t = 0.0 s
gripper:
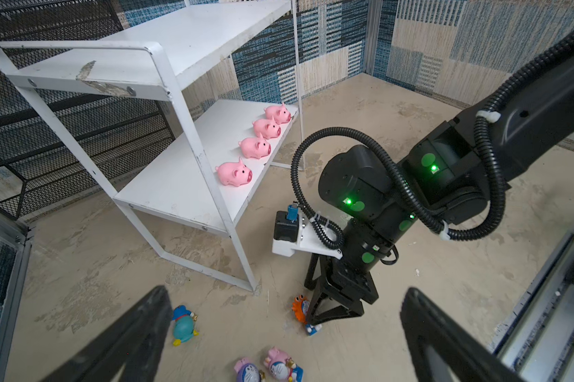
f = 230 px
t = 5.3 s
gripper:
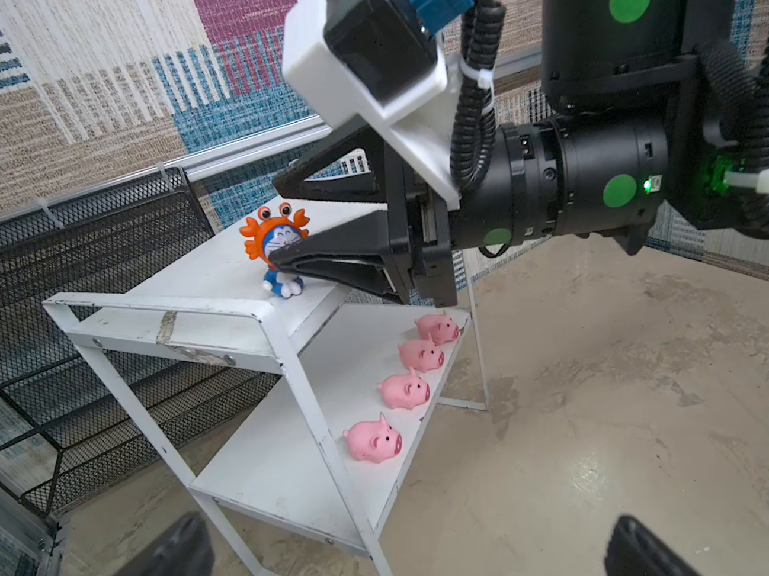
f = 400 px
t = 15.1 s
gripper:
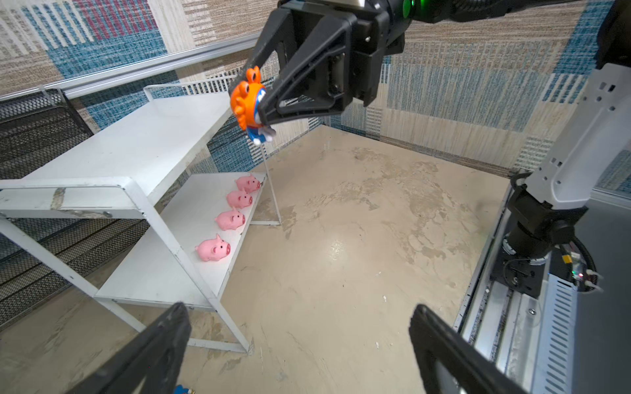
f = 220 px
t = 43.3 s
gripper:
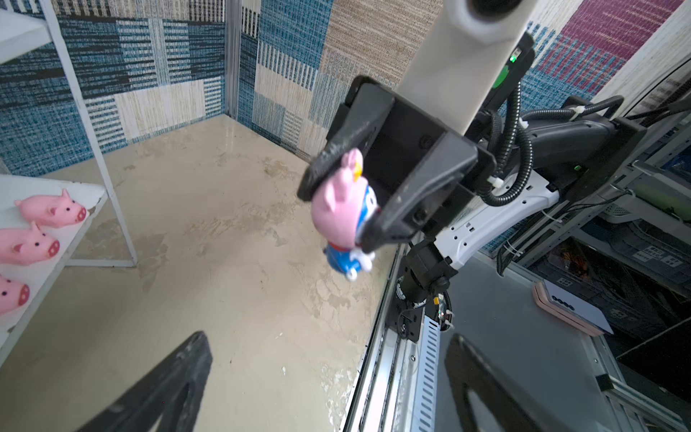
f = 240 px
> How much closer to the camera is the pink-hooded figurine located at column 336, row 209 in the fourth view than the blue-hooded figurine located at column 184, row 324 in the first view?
25.3 centimetres
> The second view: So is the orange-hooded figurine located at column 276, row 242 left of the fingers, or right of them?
left
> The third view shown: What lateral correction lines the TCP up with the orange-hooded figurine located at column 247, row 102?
left 3.5 centimetres
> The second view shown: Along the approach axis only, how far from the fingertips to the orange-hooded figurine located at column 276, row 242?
about 16.4 centimetres
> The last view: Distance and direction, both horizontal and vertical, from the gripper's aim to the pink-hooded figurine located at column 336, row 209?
right 0.3 centimetres, then up 4.6 centimetres
